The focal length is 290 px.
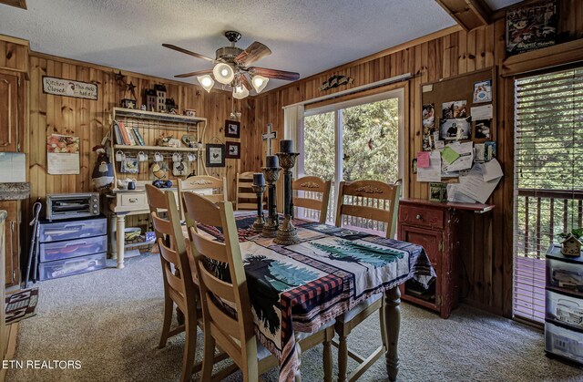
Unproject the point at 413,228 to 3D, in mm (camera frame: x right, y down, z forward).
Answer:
(1007, 309, 2396)

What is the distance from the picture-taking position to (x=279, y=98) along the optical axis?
436 cm

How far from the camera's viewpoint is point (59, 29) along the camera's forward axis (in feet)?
8.54

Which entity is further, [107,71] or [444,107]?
[107,71]

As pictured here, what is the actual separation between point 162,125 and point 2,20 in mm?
1825

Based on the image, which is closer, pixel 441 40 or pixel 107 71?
pixel 441 40

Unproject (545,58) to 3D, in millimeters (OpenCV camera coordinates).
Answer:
(1758, -915, 2006)

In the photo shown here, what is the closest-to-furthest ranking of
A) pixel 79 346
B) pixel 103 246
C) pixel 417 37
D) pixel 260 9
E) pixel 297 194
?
pixel 79 346 → pixel 260 9 → pixel 417 37 → pixel 103 246 → pixel 297 194

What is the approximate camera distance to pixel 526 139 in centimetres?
217

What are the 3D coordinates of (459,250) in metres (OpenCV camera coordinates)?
(1.43, 0.50, 2.46)

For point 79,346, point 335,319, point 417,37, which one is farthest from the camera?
point 417,37

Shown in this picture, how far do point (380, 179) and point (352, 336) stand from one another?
5.72ft

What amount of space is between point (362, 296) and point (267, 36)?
2456 mm

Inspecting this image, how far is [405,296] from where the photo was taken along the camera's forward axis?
2475 mm

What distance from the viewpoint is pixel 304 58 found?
321 centimetres

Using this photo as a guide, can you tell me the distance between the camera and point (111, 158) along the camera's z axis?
3514 millimetres

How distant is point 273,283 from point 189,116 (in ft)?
11.9

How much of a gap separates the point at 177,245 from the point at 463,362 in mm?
1777

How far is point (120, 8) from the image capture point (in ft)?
7.35

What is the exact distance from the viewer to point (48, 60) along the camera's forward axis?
3.25m

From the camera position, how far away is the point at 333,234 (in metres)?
1.67

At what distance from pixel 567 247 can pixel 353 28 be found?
2.23 m
